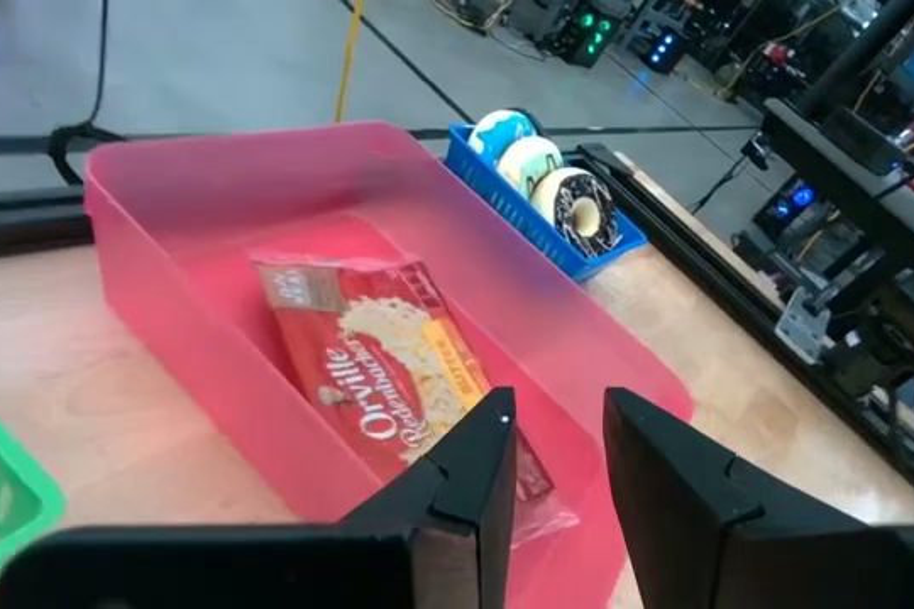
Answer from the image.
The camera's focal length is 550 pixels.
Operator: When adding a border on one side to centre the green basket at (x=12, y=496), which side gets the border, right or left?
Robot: Left
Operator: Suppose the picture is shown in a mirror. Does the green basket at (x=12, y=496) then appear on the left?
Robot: No
